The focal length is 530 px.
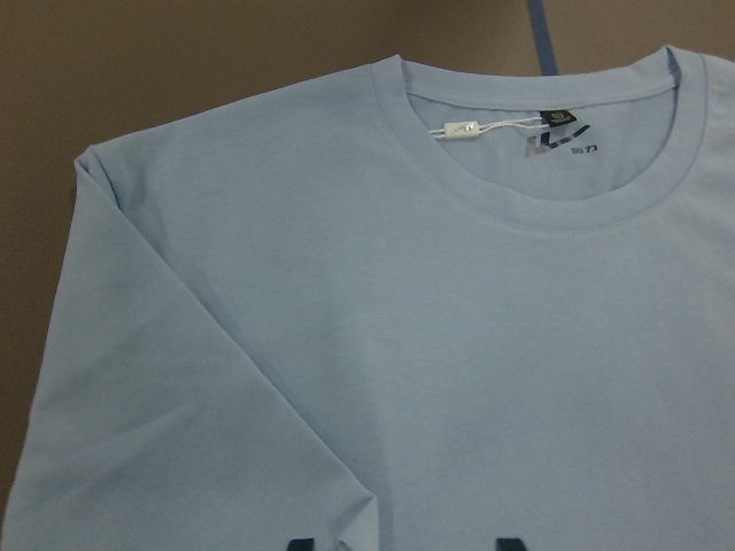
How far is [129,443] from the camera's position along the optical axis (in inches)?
8.48

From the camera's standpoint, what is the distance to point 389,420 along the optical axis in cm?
22.8

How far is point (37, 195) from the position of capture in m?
0.254

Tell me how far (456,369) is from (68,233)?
0.621ft

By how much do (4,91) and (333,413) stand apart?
0.776ft

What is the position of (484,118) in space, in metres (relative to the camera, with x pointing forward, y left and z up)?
(0.293, -0.063, 0.088)

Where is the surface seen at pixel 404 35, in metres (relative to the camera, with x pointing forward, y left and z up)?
(0.311, -0.021, 0.142)

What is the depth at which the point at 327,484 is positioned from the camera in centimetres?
21.6

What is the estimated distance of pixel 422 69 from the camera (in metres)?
0.301

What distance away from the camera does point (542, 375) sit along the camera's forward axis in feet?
0.791

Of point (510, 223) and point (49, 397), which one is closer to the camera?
point (49, 397)

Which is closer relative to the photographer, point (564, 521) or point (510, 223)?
point (564, 521)

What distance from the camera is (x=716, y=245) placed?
0.903 ft

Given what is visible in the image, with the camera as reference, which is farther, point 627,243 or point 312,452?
point 627,243

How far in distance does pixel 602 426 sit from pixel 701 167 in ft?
0.529

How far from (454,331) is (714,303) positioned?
0.133 meters

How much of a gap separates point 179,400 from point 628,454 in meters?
0.193

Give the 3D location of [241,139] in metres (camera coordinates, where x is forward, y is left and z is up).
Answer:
(0.273, 0.065, 0.071)

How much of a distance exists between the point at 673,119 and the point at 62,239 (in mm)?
329

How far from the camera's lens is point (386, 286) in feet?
0.823

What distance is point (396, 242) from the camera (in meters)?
0.260
